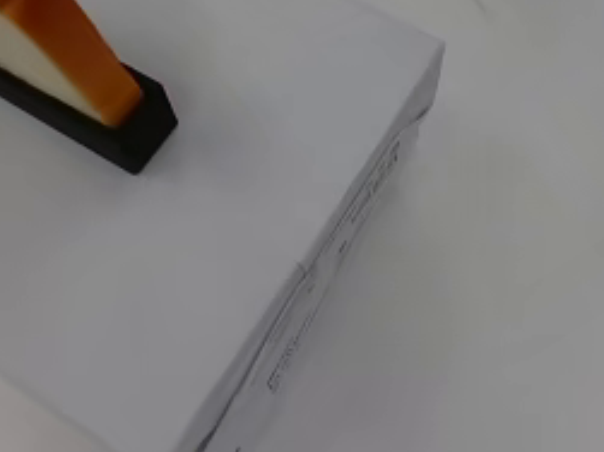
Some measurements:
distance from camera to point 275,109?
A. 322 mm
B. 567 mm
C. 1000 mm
A.
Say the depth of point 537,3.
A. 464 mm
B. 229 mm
A.
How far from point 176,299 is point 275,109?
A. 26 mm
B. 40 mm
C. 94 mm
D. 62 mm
C.
